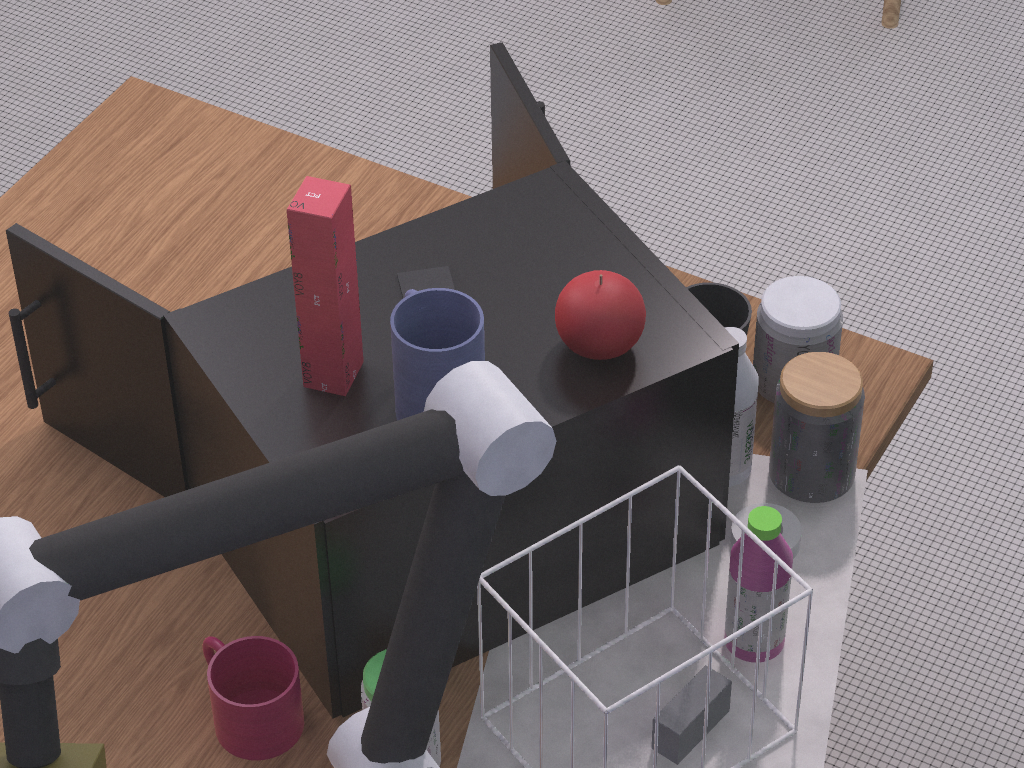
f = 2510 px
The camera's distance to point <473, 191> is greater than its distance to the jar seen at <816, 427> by 149 centimetres.
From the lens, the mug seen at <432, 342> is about 220 centimetres away.
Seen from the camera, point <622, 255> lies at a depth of 235 centimetres.
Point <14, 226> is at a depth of 239 centimetres.
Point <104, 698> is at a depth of 232 centimetres.
